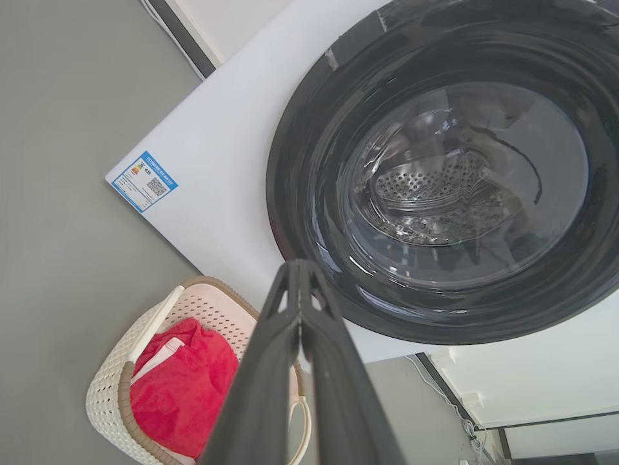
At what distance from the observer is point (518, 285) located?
0.48 m

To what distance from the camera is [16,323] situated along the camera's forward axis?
15.34 inches

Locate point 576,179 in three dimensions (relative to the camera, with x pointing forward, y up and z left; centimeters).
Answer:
(37.8, 6.5, -32.6)

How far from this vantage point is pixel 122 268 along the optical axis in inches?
20.94

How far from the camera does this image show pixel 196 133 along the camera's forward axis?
46.1 cm

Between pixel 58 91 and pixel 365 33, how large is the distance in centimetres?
56.8

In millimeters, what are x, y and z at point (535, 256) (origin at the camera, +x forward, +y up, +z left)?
(454, -35, -325)

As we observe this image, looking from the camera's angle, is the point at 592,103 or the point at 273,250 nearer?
the point at 592,103

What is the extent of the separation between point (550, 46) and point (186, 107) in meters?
0.45

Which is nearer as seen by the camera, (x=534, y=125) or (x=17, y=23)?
(x=534, y=125)

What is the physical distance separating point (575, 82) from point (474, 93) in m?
0.10

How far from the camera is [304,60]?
37.2 cm

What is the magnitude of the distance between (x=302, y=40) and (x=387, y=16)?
0.323ft

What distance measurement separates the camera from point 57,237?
46.6cm

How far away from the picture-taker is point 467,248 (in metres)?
0.52

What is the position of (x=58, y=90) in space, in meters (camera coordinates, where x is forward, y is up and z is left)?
(0.547, 0.264, 0.466)

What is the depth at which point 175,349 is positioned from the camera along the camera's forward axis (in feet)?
1.57

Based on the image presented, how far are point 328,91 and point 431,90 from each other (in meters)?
0.12

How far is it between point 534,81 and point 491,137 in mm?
81

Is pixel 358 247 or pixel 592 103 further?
pixel 358 247

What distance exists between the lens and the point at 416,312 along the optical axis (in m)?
0.53
